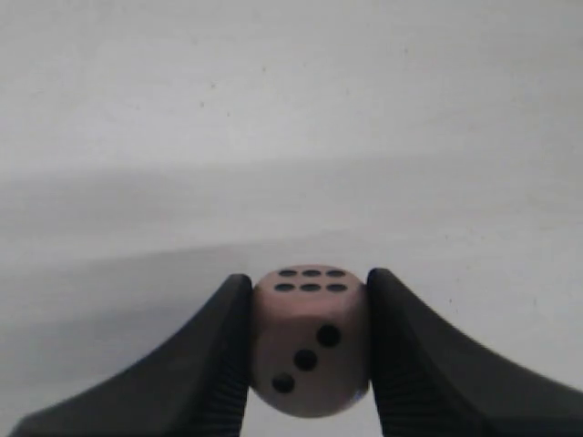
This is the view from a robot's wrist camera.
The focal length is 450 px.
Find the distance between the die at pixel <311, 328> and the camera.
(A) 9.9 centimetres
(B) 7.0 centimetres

(A) 9.9 centimetres

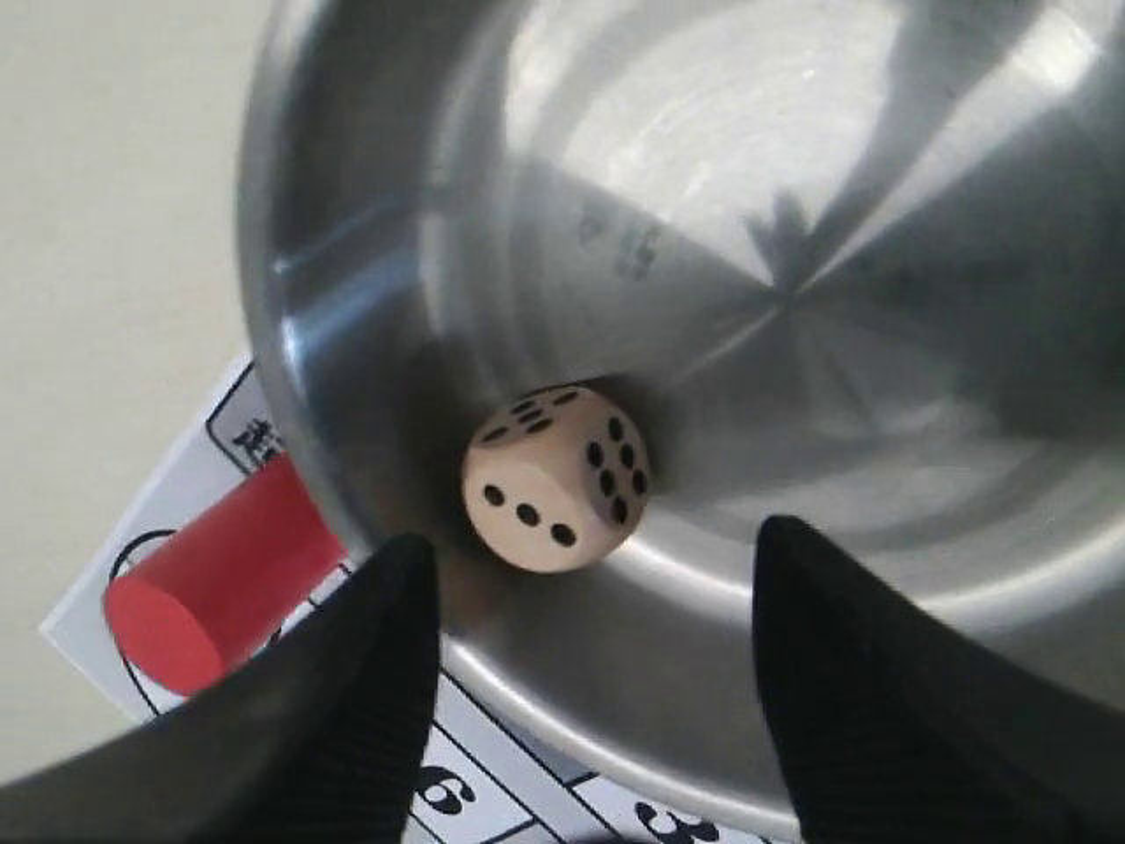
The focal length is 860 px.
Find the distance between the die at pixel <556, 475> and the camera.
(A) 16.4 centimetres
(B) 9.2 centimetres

(A) 16.4 centimetres

